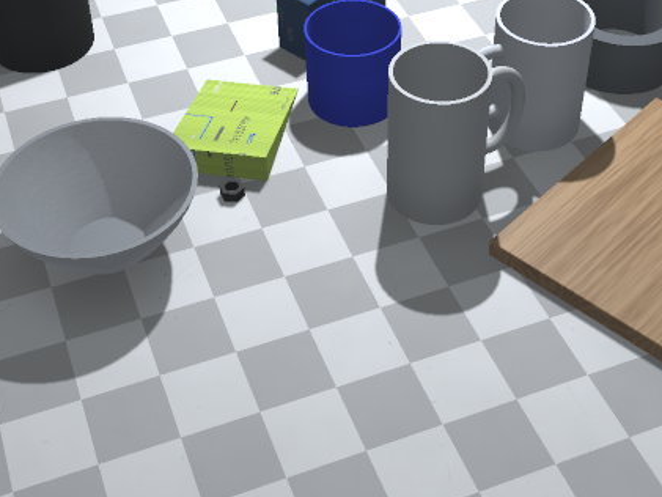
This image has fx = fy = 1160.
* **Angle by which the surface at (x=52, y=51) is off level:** 89 deg
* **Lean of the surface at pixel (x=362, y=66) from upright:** 0 deg
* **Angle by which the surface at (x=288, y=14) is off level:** 90 deg
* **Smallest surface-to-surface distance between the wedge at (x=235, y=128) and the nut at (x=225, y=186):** 1.0 cm
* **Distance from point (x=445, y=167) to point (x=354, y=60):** 12.4 cm
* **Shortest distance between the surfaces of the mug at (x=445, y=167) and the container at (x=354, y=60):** 5.2 cm
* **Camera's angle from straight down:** 44 deg
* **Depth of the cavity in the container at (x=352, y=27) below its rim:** 6.6 cm
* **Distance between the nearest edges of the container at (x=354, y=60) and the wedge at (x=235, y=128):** 0.9 cm
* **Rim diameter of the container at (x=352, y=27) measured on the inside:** 7.1 cm
